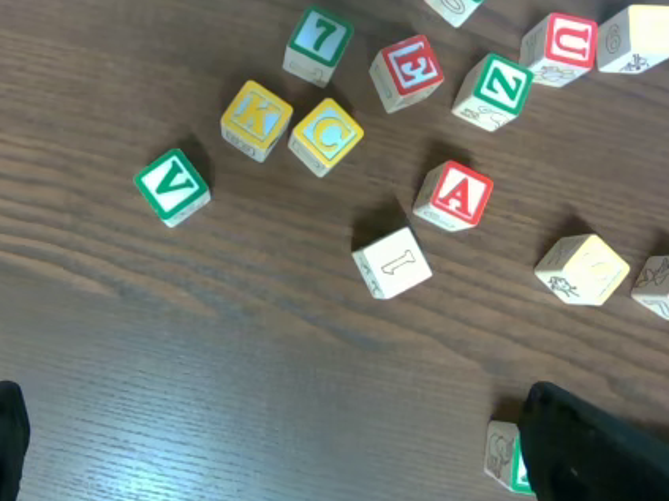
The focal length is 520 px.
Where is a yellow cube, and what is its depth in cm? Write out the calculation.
Position in the image: (326, 135)
Opposite edges: (301, 160), (347, 114)
Span in the image = sqrt((347 - 301)^2 + (160 - 114)^2) = 65 px
True span ≈ 3.6 cm
Depth = focal length * true span / span in the image = 520 * 3.6 / 65 = 28.8 cm
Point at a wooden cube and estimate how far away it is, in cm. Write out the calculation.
Position in the image: (579, 269)
Opposite edges: (557, 295), (607, 245)
Span in the image = sqrt((607 - 557)^2 + (295 - 245)^2) = 71 px
True span ≈ 3.9 cm
Depth = focal length * true span / span in the image = 520 * 3.9 / 71 = 28.6 cm
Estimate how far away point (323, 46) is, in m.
0.289
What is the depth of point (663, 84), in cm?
33.4
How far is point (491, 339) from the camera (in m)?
0.308
